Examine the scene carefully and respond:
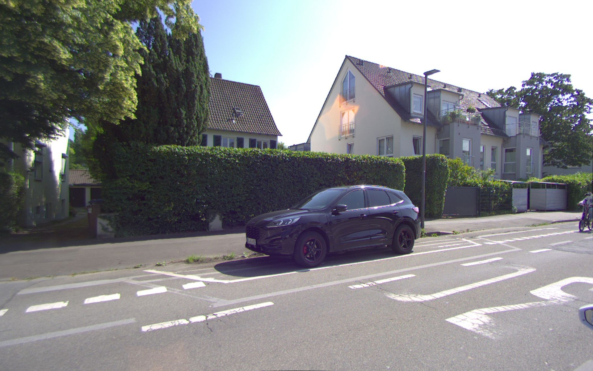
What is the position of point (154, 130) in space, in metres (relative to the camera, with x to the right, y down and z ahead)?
(-4.39, -1.66, 9.24)

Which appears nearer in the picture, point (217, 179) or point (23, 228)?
point (217, 179)

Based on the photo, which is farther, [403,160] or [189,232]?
[403,160]

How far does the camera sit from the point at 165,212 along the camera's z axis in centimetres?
932

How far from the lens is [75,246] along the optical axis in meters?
7.41

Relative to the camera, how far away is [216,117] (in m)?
24.1

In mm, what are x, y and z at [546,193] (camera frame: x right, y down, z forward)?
(18395, 414, 22578)

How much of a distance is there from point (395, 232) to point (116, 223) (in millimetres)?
7739

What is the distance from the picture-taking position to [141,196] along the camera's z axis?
1033cm

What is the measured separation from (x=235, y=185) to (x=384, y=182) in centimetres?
700

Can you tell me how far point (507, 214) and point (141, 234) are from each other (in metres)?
18.2

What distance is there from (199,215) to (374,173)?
24.5 ft

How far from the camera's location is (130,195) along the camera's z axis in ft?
29.1

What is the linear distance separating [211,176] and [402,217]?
5996 mm

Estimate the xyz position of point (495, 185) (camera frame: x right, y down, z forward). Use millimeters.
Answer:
(12562, -144, 19415)

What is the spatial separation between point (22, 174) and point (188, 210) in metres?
7.88

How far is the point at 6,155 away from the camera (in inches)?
329

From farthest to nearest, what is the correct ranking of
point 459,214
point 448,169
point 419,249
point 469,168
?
point 469,168, point 448,169, point 459,214, point 419,249

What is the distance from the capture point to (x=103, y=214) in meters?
8.60

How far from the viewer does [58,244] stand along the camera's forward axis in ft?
24.8

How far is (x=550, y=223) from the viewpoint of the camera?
1413 cm

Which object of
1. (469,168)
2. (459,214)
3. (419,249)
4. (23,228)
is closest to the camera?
(419,249)

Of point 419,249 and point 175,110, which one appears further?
point 175,110
